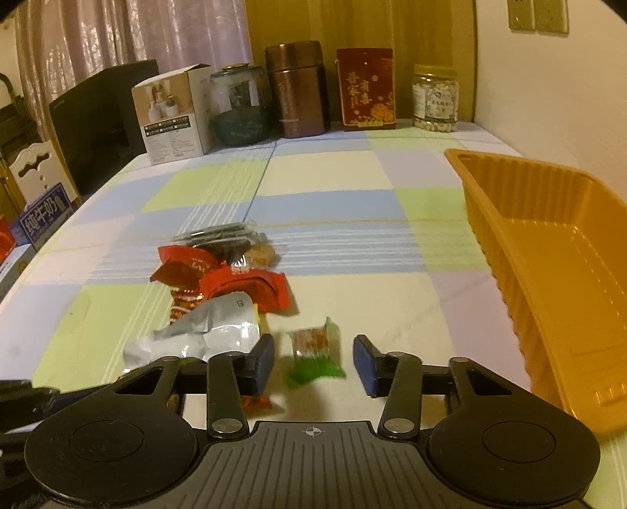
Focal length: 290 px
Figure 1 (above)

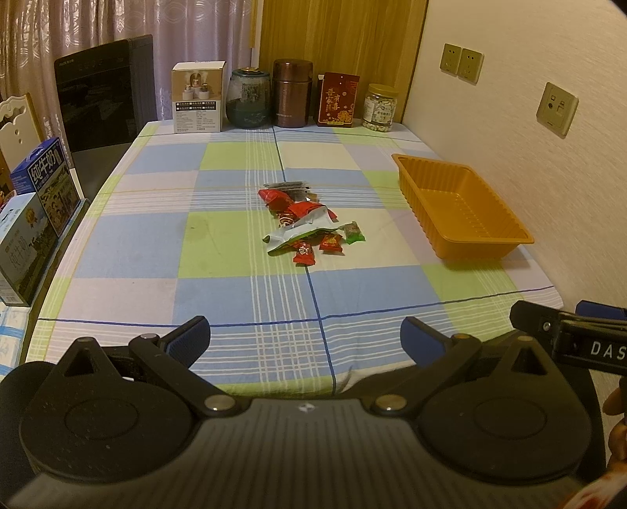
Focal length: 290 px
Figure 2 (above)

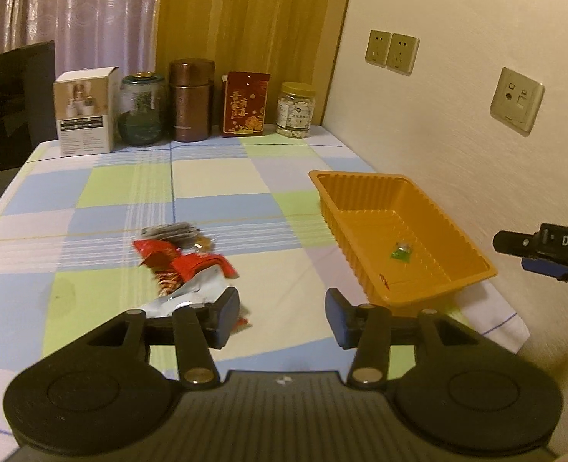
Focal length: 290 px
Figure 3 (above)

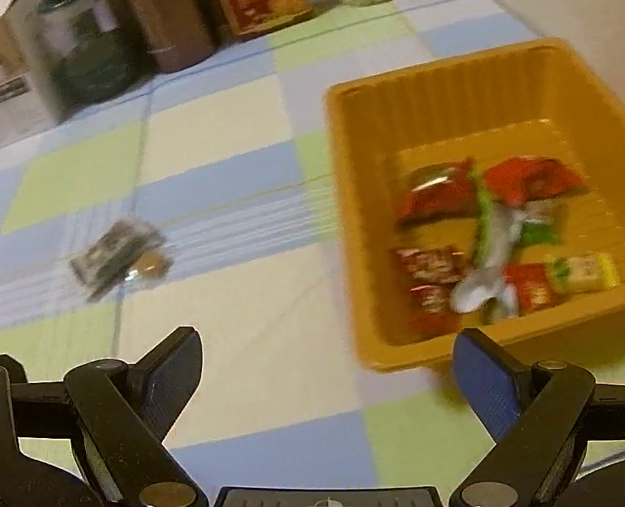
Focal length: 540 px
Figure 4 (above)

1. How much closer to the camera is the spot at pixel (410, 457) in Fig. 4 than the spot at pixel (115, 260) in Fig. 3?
1.8 in.
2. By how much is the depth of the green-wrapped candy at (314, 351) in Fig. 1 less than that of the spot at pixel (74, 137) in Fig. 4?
19.7 in.
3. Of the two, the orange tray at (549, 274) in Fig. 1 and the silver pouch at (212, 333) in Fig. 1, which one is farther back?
The orange tray.
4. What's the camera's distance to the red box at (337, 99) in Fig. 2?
29.9 in.
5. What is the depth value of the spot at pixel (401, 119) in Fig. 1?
22.7 in.
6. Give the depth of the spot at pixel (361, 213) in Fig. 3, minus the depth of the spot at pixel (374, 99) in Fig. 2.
-11.0 in.
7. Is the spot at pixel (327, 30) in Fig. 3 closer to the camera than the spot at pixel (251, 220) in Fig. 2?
No.
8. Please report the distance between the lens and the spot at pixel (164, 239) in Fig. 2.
16.3 in.
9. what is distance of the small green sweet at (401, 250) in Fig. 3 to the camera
16.3 in.
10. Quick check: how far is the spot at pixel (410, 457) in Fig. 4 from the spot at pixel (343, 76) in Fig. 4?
16.8 in.
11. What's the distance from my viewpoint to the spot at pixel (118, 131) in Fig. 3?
22.7 in.
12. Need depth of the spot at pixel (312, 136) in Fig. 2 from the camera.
29.7 in.
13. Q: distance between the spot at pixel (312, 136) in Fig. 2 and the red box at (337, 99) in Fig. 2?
5.5 in.
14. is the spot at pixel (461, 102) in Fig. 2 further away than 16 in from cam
Yes.
